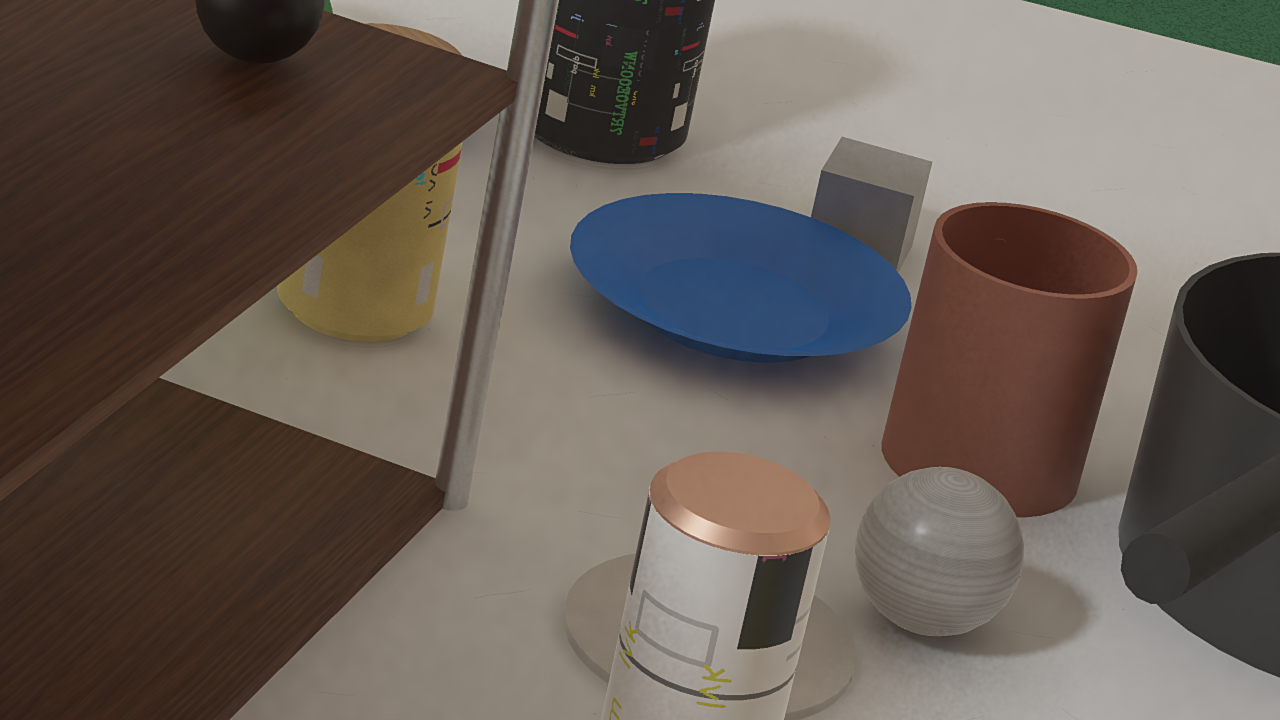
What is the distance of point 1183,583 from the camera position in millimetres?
1011

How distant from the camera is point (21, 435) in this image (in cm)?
86.5

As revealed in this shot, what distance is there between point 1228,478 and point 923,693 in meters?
0.137

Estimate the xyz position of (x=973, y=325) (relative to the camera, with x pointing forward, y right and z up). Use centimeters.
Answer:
(123.7, 12.2, 1.3)

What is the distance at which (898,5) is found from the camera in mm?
1720

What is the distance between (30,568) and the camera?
1.104 meters

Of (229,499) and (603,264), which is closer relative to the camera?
(229,499)

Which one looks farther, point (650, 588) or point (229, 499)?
point (229, 499)

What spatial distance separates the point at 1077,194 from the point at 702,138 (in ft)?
0.574

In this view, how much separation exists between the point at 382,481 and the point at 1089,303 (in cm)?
26.4

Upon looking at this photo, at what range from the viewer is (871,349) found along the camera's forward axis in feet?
4.496

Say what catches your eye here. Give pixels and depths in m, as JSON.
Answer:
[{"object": "ball", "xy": [939, 551], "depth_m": 1.146}, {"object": "plate", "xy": [740, 276], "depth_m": 1.399}]

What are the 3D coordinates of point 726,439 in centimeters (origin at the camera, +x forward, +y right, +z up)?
(128.1, 3.3, -3.0)

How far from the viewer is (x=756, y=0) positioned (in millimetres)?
1691

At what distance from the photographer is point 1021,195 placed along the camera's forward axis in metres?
1.535

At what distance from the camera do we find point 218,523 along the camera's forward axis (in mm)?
1149

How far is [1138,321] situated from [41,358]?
25.74 inches
